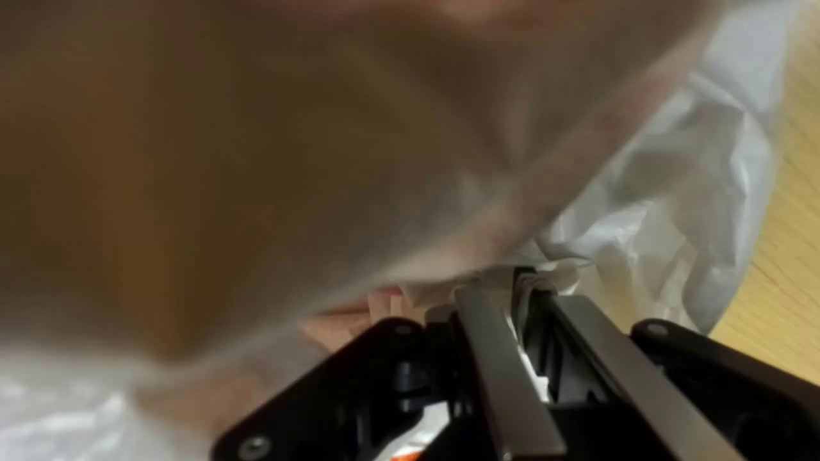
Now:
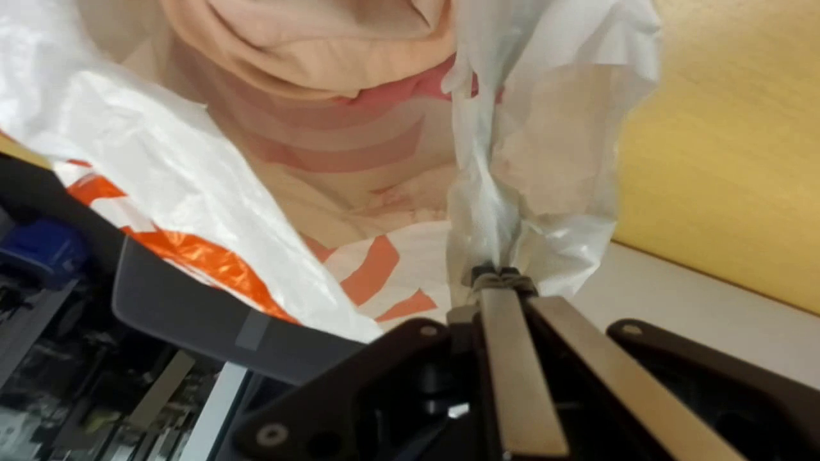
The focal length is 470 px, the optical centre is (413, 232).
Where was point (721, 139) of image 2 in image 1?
out of view
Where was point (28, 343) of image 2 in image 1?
out of view
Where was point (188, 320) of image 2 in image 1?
out of view
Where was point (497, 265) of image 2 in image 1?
moved
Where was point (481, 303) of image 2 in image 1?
on the gripper
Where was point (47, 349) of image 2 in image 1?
out of view
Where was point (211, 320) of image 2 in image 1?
out of view
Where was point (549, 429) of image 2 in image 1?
on the gripper
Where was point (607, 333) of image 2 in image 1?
on the gripper
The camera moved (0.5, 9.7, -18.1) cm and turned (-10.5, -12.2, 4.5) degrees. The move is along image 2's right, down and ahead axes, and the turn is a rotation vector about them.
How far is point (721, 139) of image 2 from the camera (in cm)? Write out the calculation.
Match in image 1: out of view, so can't triangulate
Estimated depth ≈ 35.7 cm
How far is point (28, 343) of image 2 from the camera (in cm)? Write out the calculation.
Match in image 1: out of view, so can't triangulate
Estimated depth ≈ 400.3 cm
